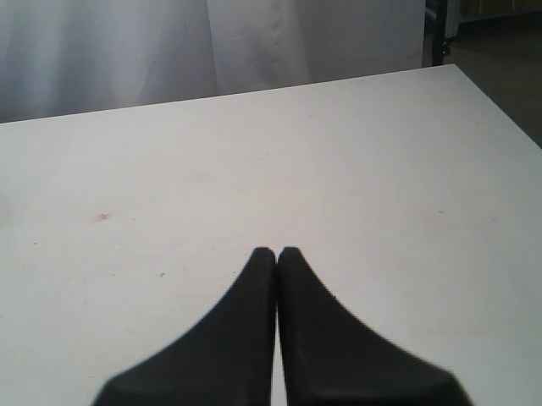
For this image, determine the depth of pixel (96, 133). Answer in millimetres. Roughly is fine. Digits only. 619
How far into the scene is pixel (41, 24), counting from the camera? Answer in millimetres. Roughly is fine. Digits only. 749
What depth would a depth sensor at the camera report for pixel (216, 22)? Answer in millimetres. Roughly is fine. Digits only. 732
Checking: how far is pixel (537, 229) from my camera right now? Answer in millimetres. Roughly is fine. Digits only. 355
